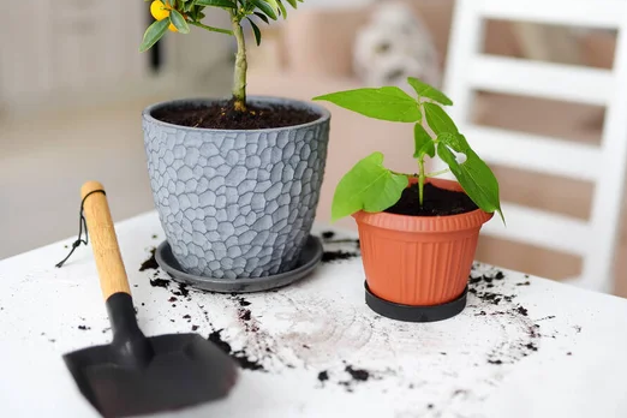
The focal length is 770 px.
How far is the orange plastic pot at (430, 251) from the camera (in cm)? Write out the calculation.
Edge pixels: (353, 217), (492, 217)
Real span ≈ 12.2 cm
Span in the image = 492 - 353 = 139 px
Depth = focal length × real span / span in the image = 770 × 12.2 / 139 = 67.6 cm
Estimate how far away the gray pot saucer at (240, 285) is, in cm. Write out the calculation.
Edge pixels: (156, 263), (322, 256)
Real span ≈ 15.9 cm
Span in the image = √((322 - 156)² + (263 - 256)²) = 166 px
Depth = focal length × real span / span in the image = 770 × 15.9 / 166 = 73.8 cm
